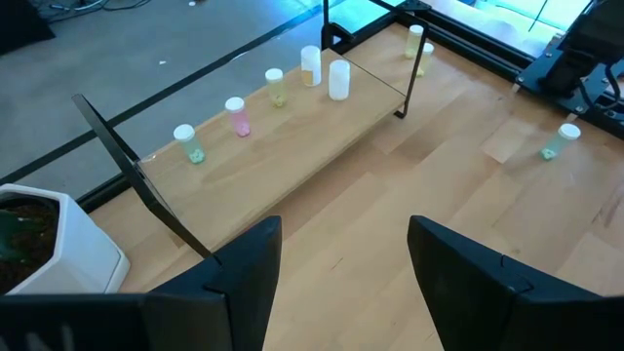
<question>What's the length of the vector from the spot at (x=559, y=219) to the spot at (x=136, y=53)? Report lengths in cm. No need to be exact. Digits only.</question>
<answer>245</answer>
<question>For the spot at (x=76, y=248) and the spot at (x=50, y=17), which is farther from the camera?</question>
<answer>spot at (x=50, y=17)</answer>
<question>Need depth of the spot at (x=549, y=239) from the camera. Report lengths in cm. No need to be exact. Digits only.</question>
<answer>44</answer>
<question>Assess if the spot at (x=136, y=53) is at a larger distance from the camera than the spot at (x=559, y=219). Yes or no?</question>
<answer>Yes.</answer>
